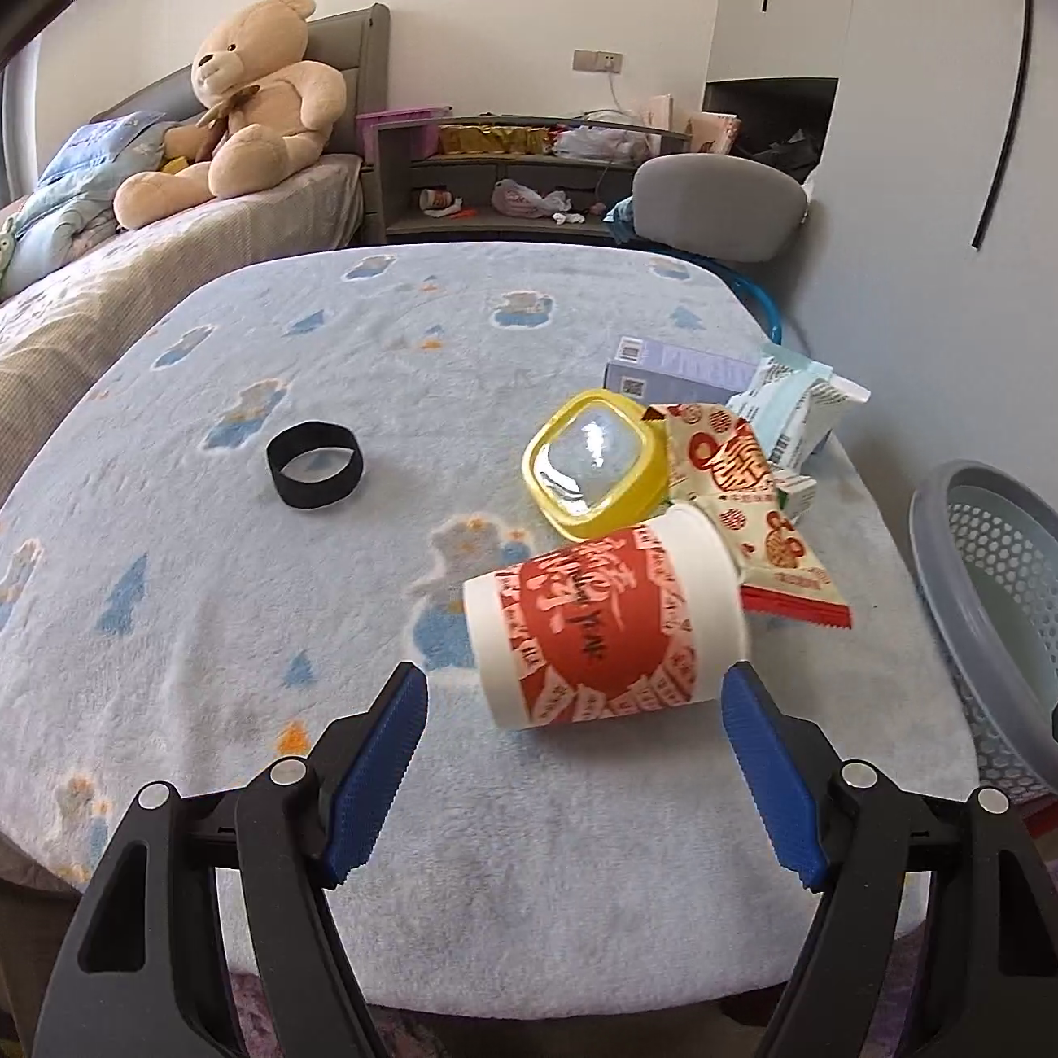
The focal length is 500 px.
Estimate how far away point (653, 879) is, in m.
0.144
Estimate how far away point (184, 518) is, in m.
0.224
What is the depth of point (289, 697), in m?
0.173
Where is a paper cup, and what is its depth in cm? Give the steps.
Pixel: (622, 622)
Endpoints: (475, 656), (738, 590)
Size in pixels = sqrt((738 - 475)**2 + (656 - 590)**2) = 271 px
Physical size ~ 8.0 cm
Depth = focal length * physical size / size in pixels = 500 * 8.0 / 271 = 14.8 cm
